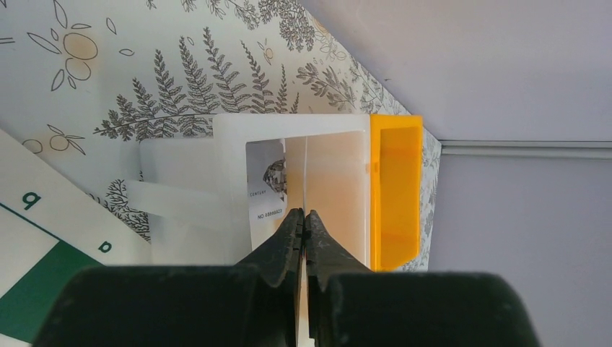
Prompt: distance camera the spot at pixel (x=101, y=145)
Roughly is fine.
Response: 0.14 m

Prompt: Give the 3D distance separating the spot at pixel (x=473, y=156) and the spot at pixel (x=55, y=183). Roughly is fine.
Response: 0.73 m

Prompt: depth of the spot at pixel (x=29, y=60)
Roughly is fine.
Response: 0.12 m

Prompt: Which is the more distant of the spot at pixel (x=256, y=95) and the spot at pixel (x=309, y=45)?
Response: The spot at pixel (x=309, y=45)

Prompt: Range to the spot at pixel (x=473, y=156)? Roughly is fine.
Response: 0.68 m

